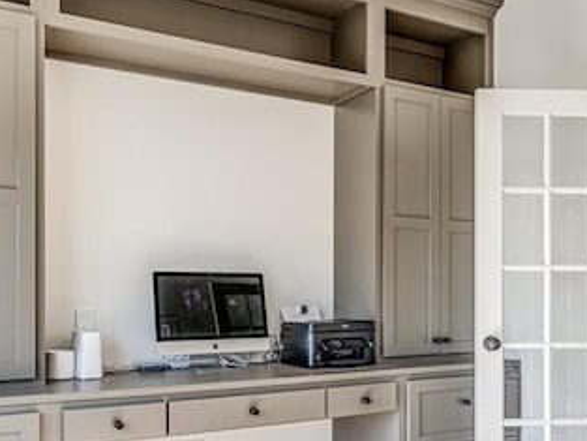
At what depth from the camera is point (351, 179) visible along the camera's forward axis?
136 inches

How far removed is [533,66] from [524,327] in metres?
1.49

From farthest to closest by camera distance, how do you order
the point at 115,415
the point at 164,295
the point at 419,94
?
the point at 419,94 → the point at 164,295 → the point at 115,415

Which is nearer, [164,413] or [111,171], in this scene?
[164,413]

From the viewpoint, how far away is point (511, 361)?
2.90m

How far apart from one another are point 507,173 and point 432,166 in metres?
0.48

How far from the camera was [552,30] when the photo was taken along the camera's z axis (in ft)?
11.4

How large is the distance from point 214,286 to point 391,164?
111 cm

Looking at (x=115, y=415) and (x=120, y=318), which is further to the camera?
(x=120, y=318)

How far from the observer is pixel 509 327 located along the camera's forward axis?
2910 millimetres

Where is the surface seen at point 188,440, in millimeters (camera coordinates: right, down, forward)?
(-528, 1104, 2960)

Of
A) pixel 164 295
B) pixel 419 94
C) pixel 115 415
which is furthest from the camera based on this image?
pixel 419 94

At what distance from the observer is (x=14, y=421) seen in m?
2.03

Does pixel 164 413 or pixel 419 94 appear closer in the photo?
pixel 164 413

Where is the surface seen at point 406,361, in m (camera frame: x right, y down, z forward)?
(0.58, 0.73, 3.15)

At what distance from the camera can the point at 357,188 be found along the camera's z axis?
3392 mm

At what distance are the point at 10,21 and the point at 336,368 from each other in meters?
2.00

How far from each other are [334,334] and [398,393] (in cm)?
41

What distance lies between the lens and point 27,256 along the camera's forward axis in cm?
235

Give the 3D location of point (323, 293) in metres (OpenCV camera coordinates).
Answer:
(0.17, 0.42, 3.48)

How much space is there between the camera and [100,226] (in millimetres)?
2908

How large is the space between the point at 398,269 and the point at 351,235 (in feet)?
1.09

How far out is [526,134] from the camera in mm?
3043
